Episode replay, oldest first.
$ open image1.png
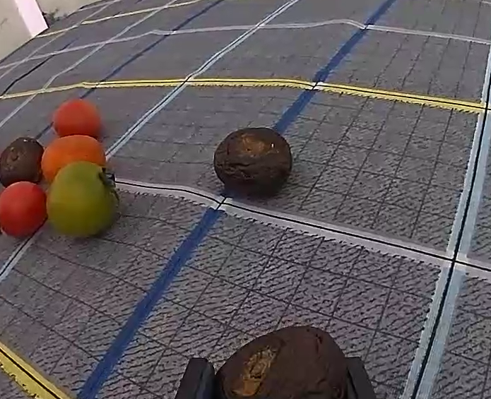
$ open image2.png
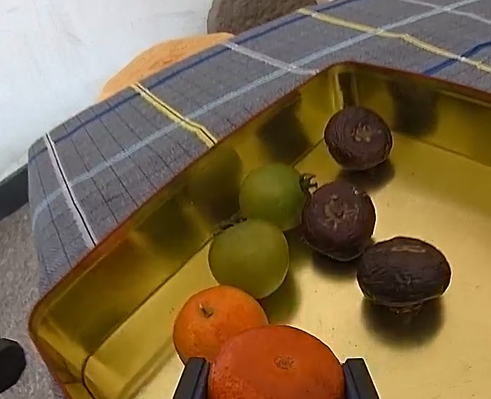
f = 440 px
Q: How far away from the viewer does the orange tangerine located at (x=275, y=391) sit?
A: 9.5 centimetres
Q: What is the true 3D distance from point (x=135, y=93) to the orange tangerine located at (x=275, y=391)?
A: 39.6 centimetres
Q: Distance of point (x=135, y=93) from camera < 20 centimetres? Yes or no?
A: no
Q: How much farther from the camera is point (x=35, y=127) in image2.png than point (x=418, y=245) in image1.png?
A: 136.7 centimetres
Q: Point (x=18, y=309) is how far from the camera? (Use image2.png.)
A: 121.2 centimetres
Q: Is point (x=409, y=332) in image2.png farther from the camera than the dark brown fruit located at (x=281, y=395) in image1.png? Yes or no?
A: yes
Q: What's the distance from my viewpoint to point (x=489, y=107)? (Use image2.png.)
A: 20.3 centimetres
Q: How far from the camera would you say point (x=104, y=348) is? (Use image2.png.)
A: 20.4 centimetres
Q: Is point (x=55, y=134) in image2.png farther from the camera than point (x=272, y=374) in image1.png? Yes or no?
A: yes
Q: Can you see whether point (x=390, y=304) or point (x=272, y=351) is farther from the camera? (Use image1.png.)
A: point (x=390, y=304)
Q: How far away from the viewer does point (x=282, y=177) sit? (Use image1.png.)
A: 18.8 centimetres
